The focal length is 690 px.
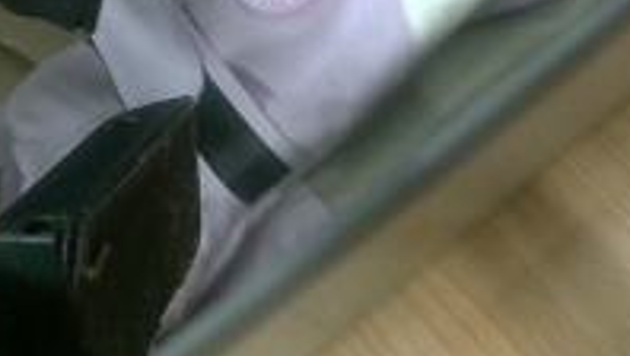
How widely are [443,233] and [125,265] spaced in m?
0.147

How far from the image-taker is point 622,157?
8.81 inches

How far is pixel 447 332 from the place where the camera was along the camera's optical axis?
0.223 metres

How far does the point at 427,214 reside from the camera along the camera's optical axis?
0.619 feet

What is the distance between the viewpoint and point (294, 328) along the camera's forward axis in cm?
19.6

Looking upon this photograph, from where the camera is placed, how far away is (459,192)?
190 mm

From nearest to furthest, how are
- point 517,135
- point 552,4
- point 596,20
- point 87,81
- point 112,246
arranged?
1. point 112,246
2. point 596,20
3. point 517,135
4. point 552,4
5. point 87,81

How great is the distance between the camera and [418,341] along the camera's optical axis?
225 millimetres

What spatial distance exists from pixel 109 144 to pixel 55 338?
0.023 metres

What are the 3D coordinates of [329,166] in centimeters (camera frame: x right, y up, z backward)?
(0.5, 0.4, -20.4)

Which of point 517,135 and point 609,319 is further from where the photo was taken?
point 609,319

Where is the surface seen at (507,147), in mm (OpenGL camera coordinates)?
(53, 8, -185)

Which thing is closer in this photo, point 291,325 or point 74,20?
point 74,20

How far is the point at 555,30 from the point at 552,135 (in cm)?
3.2

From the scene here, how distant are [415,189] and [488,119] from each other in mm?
23

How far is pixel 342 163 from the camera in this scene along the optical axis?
205 mm

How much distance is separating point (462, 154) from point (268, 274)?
2.01 inches

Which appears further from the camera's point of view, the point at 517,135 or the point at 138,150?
the point at 517,135

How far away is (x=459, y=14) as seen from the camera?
183mm

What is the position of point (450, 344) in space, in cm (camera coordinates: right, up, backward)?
(4.3, -5.3, -22.1)

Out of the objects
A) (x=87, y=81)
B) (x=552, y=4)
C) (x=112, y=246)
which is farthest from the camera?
(x=87, y=81)

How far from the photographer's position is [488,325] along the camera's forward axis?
0.720ft

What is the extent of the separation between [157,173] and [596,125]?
187mm
